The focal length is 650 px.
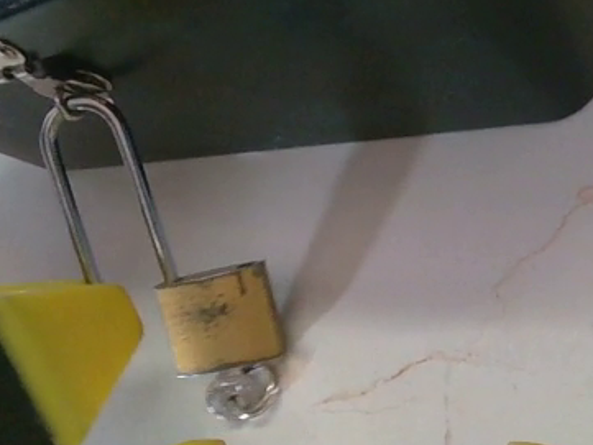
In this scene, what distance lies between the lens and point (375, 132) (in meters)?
0.17

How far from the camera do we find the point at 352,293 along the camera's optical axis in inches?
6.62

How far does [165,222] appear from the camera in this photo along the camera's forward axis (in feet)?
0.75

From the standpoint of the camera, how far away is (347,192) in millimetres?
179

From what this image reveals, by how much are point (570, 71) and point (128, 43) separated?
3.71 inches

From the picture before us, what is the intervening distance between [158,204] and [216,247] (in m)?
0.04

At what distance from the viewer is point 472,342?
143 millimetres

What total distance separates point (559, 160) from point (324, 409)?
0.277 feet

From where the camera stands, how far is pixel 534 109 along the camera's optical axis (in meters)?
0.14

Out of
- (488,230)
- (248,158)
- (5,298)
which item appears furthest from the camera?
(248,158)

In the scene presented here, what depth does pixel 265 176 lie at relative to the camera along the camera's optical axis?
7.95 inches

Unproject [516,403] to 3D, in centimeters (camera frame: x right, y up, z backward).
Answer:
(4.7, -3.9, -13.3)

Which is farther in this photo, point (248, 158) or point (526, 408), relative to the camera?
point (248, 158)

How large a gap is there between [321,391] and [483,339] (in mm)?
47

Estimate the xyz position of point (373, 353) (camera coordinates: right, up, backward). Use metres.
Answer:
(0.019, -0.033, -0.159)

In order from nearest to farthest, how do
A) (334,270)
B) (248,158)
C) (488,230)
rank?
(488,230) → (334,270) → (248,158)

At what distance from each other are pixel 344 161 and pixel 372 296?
0.04m

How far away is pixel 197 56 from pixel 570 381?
0.346ft

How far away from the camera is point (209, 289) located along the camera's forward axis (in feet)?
0.56

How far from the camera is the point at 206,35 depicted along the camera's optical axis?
134 millimetres

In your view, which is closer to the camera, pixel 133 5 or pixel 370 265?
pixel 133 5

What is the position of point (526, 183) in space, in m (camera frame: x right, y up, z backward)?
(0.053, 0.009, -0.144)

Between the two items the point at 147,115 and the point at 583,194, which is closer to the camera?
the point at 583,194
